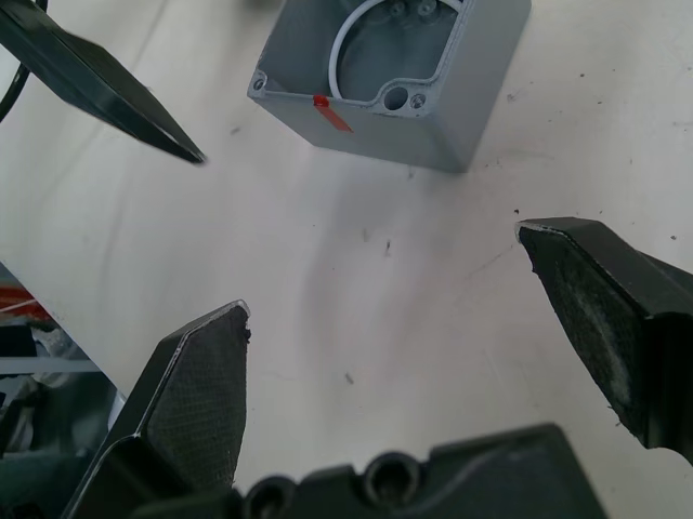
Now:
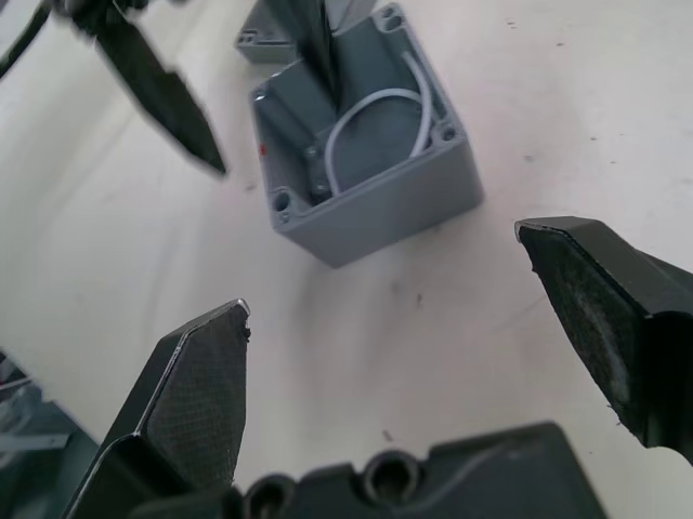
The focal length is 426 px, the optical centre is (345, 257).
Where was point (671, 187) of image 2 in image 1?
[688, 125]
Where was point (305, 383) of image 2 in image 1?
[283, 326]
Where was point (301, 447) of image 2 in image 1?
[276, 386]
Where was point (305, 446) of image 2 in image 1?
[280, 385]
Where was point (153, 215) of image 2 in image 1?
[152, 158]
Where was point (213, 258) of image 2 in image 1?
[205, 202]
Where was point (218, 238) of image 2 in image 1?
[210, 181]
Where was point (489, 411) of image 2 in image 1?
[459, 361]
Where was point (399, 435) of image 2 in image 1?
[368, 380]
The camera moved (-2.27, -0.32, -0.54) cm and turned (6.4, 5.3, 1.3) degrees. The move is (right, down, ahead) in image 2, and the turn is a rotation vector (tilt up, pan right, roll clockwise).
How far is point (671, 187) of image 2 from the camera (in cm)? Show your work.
Same point in image 1: (688, 125)
Lens distortion: too large to triangulate
Depth ≈ 14.8 cm
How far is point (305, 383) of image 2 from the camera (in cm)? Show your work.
Same point in image 1: (283, 326)
Lens distortion: small
Corrected for the turn = (283, 326) rotated by (-6.4, -5.3, -1.3) degrees = (242, 380)
Shift in x = 242 − 305 = -63 px
Pixels from centre = 242 − 345 = -103 px
Depth = (focal length × move right − pixels from centre × move ahead) / shift = (426 × (-2.27) − (-103) × (-0.54)) / (-63) = (-967.02 − 55.62) / (-63) = -1022.64 / (-63) = 16.2 cm
